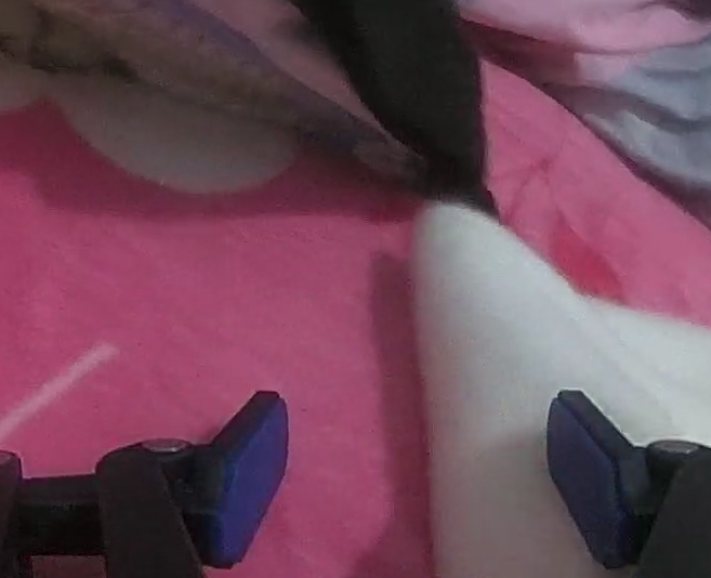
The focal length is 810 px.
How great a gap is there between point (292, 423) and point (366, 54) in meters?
0.09

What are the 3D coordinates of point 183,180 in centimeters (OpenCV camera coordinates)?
(-4.9, -3.0, 22.3)

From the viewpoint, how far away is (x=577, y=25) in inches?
17.24

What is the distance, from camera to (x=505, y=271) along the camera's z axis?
0.20 meters

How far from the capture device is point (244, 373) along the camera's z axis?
181 mm

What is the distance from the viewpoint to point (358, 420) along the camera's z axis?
19.0cm

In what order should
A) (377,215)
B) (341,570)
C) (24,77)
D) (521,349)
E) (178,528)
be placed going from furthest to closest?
(377,215)
(24,77)
(521,349)
(341,570)
(178,528)

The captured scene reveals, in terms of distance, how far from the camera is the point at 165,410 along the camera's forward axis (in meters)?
0.16

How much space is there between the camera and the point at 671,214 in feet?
1.36

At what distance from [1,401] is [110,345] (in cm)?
3.1

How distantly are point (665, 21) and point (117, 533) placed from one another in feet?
1.58

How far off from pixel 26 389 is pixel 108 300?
35 mm

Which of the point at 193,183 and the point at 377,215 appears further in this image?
the point at 377,215

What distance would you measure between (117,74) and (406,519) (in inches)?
6.38

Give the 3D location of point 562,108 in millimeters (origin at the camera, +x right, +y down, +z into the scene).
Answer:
(119, -103, 445)

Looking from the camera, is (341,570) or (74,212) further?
(74,212)

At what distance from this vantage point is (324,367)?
198 mm

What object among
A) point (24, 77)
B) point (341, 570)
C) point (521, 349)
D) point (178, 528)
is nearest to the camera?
point (178, 528)

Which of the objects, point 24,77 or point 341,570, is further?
point 24,77

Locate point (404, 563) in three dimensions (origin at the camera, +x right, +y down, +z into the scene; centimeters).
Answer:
(1.0, 5.8, 16.4)

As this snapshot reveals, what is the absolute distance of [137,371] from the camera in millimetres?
164

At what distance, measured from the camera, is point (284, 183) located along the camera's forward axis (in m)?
0.25

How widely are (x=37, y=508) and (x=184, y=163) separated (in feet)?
0.49
